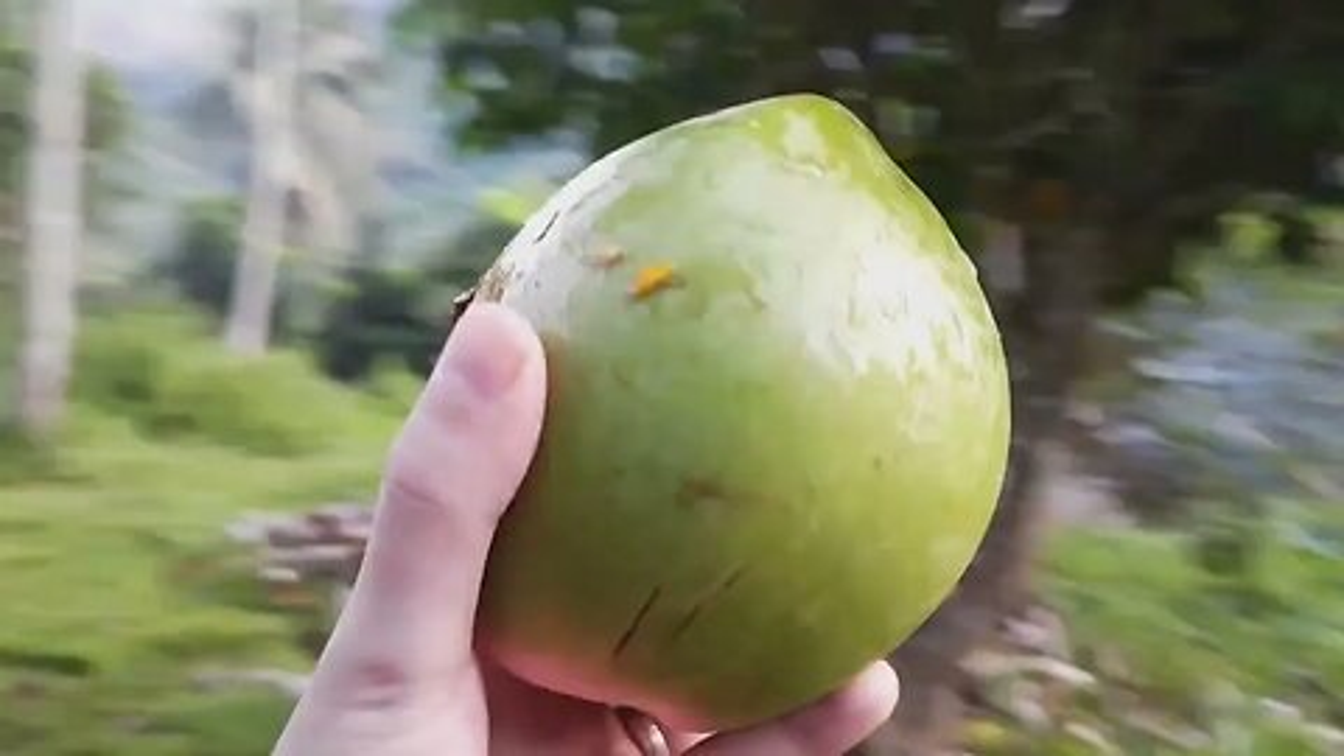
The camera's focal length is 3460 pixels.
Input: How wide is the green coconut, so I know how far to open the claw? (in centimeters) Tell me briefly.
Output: My estimate is 11.3 cm.
